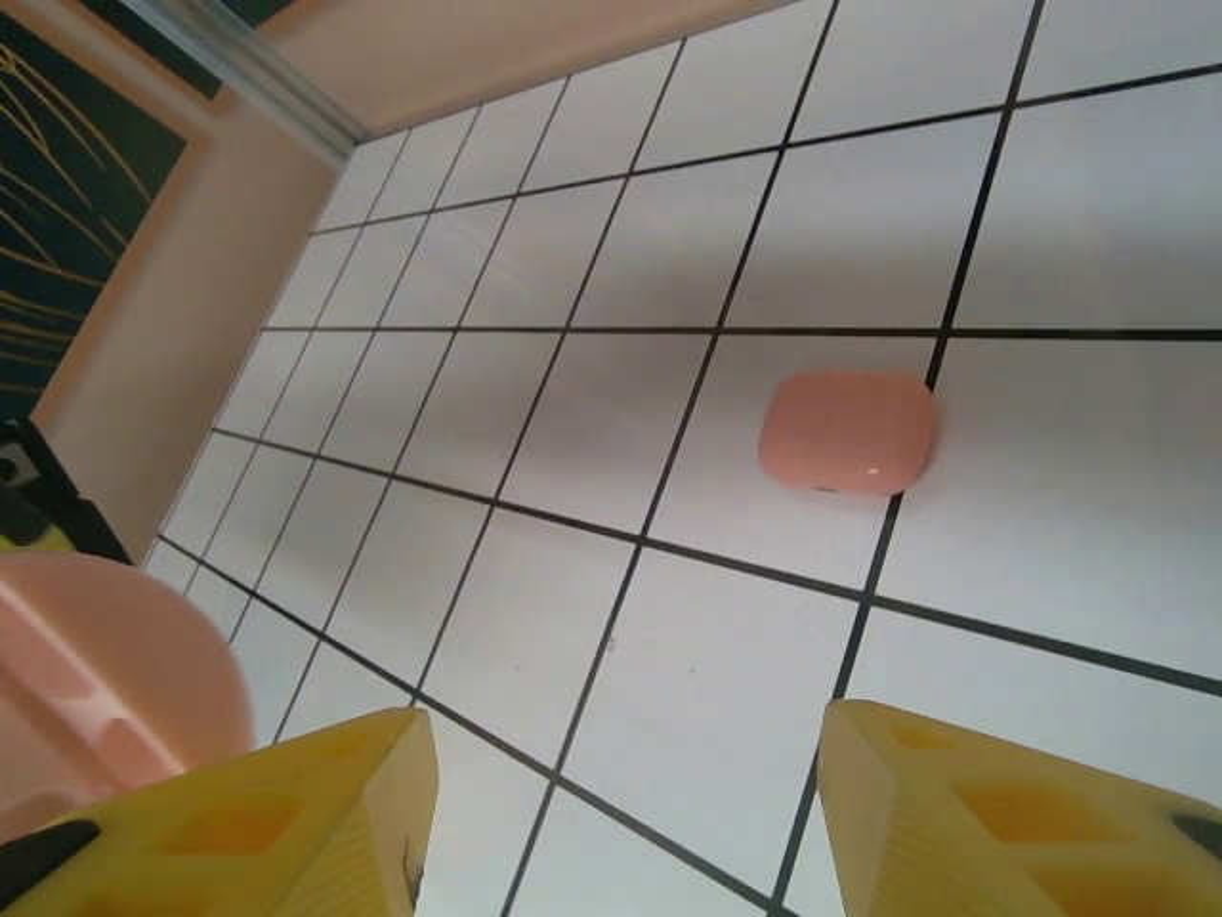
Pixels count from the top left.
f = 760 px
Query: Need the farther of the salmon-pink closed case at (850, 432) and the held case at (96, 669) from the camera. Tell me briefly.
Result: The salmon-pink closed case, I'd say.
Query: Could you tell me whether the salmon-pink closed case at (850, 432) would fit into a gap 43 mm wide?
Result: Nope
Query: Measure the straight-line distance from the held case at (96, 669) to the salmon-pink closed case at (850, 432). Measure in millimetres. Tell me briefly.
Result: ~222 mm
